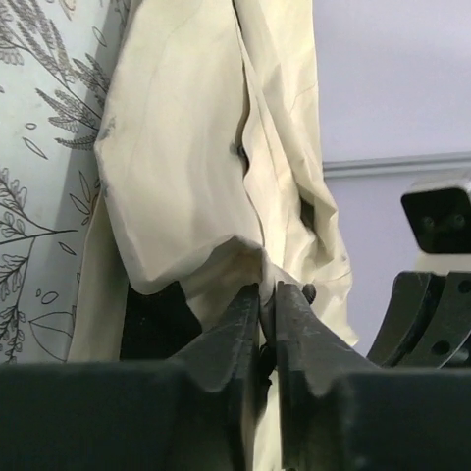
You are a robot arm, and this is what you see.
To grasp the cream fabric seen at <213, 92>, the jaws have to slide left.
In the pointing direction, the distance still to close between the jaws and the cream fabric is 14 centimetres.
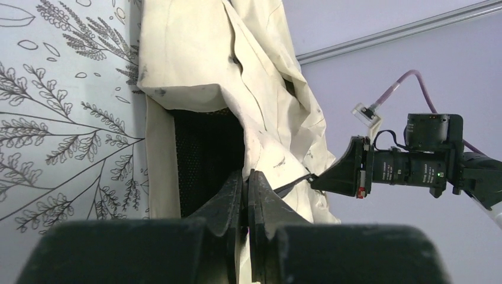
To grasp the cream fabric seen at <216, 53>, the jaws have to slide left.
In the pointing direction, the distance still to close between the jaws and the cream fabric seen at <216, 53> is 14 centimetres.
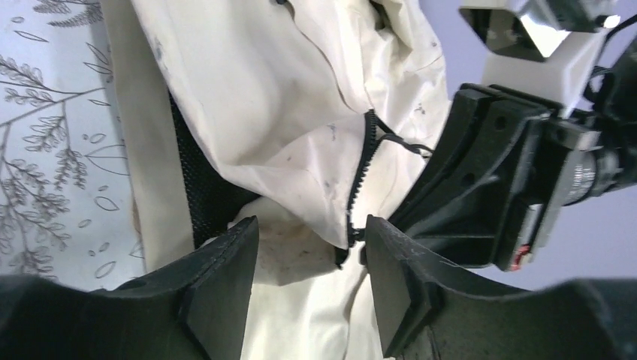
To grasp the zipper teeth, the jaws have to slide right.
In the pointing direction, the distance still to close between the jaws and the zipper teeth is 6 centimetres.
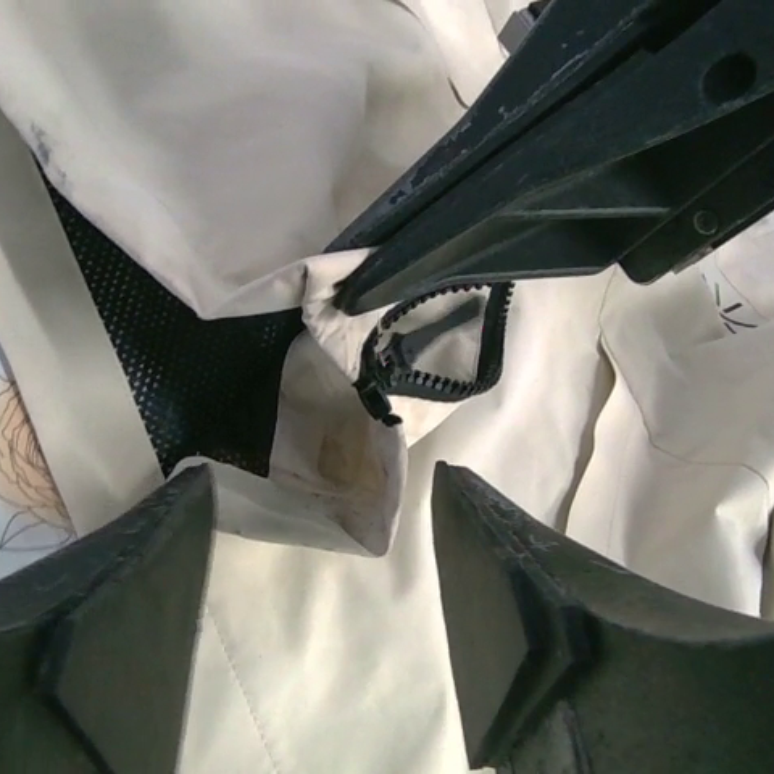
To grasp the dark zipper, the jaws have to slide right.
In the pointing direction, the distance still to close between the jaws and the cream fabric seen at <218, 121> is 11 centimetres.
